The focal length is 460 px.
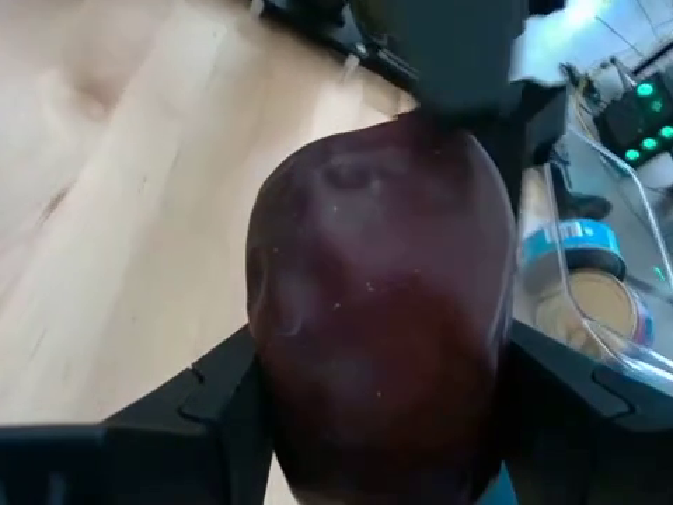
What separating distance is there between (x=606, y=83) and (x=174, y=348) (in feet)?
13.181

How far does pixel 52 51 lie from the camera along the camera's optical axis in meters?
0.303

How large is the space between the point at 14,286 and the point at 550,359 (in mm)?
250

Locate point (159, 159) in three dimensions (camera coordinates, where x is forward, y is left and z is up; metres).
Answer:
(0.307, 0.119, 0.063)

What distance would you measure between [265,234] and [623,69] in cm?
438.5

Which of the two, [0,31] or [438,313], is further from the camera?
[0,31]

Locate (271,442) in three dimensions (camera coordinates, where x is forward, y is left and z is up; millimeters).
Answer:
(86, 12, -36)

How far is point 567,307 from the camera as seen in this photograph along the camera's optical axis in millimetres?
353

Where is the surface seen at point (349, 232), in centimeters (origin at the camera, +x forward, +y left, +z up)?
(7.2, -0.2, 0.3)

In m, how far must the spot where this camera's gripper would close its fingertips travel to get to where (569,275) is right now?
0.350

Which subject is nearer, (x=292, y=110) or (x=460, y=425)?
(x=460, y=425)

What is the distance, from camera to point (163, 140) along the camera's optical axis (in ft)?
1.035

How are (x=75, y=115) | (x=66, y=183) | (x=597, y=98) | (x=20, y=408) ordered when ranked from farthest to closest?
(x=597, y=98) > (x=75, y=115) > (x=66, y=183) > (x=20, y=408)

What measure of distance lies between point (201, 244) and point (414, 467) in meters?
0.244

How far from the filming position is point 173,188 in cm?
30.2

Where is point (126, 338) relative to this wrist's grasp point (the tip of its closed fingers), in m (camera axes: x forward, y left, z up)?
(0.136, 0.124, -0.028)

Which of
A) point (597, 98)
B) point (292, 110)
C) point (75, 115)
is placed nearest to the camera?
point (75, 115)

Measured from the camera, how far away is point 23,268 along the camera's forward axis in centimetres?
23.5

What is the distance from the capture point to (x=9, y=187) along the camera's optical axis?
25.0 centimetres

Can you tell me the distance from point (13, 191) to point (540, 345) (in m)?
0.277

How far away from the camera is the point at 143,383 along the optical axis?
239 millimetres

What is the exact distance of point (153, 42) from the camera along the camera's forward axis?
1.156 feet

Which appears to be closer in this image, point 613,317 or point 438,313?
point 438,313

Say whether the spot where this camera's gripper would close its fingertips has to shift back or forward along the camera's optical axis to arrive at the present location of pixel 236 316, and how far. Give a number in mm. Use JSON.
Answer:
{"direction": "forward", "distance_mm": 174}

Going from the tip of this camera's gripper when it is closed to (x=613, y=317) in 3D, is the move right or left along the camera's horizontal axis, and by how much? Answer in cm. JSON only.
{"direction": "right", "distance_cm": 21.4}

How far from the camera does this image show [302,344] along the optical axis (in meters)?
0.072

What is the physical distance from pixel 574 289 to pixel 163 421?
40.5cm
